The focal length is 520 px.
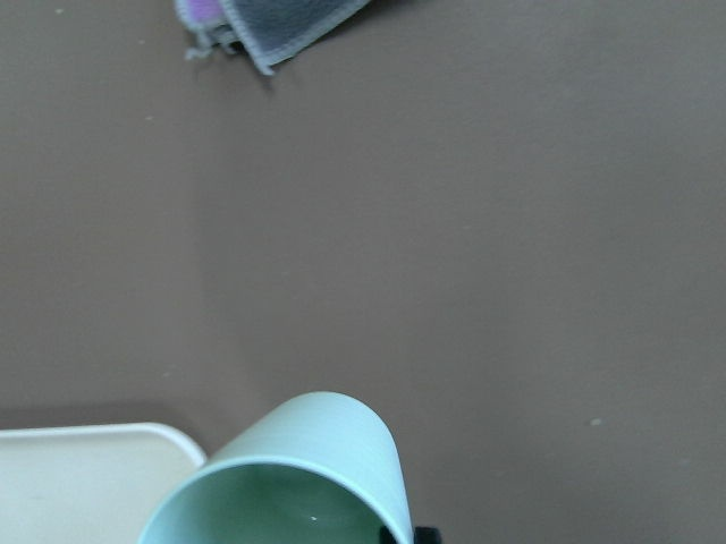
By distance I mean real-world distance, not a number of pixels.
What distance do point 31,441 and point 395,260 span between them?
0.224 meters

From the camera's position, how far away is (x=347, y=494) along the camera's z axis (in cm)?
21.3

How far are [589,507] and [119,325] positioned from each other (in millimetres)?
243

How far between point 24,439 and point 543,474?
0.894 ft

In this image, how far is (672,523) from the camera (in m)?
0.226

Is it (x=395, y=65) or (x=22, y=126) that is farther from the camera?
(x=22, y=126)

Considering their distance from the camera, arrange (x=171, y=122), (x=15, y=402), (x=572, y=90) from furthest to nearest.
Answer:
(x=15, y=402), (x=171, y=122), (x=572, y=90)

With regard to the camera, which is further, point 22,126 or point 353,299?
point 22,126

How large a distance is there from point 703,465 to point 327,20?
25.5cm

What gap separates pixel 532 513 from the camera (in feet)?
0.778

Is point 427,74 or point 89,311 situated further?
point 89,311

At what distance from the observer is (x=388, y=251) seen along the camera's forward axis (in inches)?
9.60

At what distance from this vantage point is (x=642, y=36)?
218 mm

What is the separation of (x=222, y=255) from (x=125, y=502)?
14.3cm

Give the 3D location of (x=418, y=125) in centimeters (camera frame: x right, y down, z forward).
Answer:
(2.4, -6.6, 23.8)

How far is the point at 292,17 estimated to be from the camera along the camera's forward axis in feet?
0.789

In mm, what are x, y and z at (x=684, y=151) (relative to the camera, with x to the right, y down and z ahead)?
(133, -49, 217)

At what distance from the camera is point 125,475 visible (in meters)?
0.276

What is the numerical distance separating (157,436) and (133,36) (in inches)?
8.03

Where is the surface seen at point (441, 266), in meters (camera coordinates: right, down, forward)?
(0.035, -0.002, 0.239)

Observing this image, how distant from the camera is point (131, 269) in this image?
27.1 centimetres

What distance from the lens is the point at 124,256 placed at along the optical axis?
0.271m

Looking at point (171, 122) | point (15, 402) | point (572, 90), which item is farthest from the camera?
point (15, 402)
